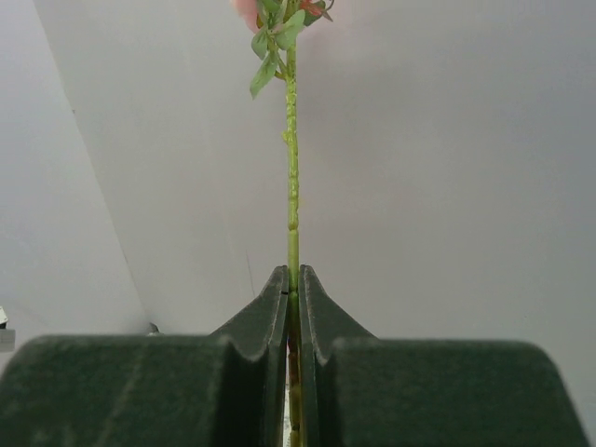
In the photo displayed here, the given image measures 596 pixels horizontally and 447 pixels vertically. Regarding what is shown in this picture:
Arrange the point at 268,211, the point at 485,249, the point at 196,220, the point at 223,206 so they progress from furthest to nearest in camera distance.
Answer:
the point at 196,220 > the point at 223,206 > the point at 268,211 > the point at 485,249

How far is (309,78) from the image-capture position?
1.376 feet

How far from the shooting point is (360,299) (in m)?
0.484

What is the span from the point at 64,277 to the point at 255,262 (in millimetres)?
455

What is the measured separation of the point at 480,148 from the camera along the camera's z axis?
0.342 m

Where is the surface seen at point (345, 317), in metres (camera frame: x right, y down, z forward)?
(0.012, 0.023, 0.092)

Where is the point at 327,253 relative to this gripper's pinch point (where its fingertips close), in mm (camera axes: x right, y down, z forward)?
(40, 16, 343)

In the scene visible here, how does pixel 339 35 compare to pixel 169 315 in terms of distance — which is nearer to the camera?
pixel 339 35

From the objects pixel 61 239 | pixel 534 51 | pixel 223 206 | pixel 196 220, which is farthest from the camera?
pixel 61 239

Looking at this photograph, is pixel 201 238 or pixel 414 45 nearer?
pixel 414 45

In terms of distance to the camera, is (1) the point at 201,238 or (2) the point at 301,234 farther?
(1) the point at 201,238

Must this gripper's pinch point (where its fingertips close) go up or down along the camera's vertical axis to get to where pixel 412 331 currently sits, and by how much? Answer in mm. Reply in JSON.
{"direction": "down", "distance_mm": 110}

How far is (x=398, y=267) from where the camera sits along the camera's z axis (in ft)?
1.432

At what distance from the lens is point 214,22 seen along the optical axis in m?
0.471

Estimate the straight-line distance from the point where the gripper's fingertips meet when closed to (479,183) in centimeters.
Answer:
27.7

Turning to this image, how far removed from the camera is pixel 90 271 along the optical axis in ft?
2.610

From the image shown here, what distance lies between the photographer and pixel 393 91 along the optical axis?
370 mm

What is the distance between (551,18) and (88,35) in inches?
27.18

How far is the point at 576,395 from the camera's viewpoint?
367 mm

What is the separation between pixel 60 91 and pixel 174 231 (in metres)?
0.378

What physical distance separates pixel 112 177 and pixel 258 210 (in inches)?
15.89

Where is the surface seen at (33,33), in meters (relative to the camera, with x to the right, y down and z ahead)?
(-0.507, -0.372, 0.692)

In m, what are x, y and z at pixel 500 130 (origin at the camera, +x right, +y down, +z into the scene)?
(0.182, -0.087, 0.327)

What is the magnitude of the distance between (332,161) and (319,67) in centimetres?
10.6

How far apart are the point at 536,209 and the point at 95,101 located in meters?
0.743

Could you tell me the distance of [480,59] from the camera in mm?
317

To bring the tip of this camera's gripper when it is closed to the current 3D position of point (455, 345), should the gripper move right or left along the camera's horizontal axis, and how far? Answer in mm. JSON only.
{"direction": "right", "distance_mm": 16}
